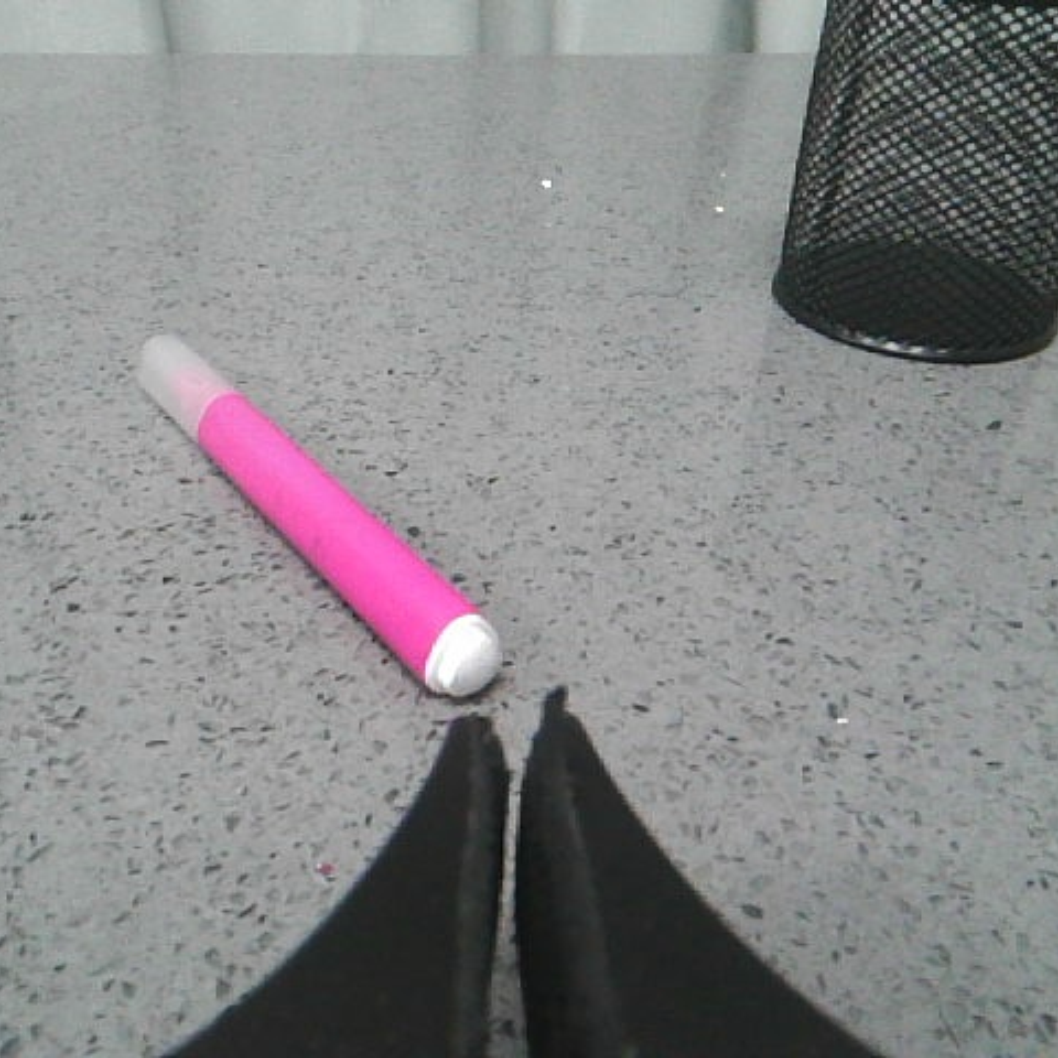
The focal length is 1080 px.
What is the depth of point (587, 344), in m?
0.30
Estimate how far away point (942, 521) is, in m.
0.24
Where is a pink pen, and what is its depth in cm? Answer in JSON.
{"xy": [419, 616], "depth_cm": 18.4}
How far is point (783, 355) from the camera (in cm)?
29.6
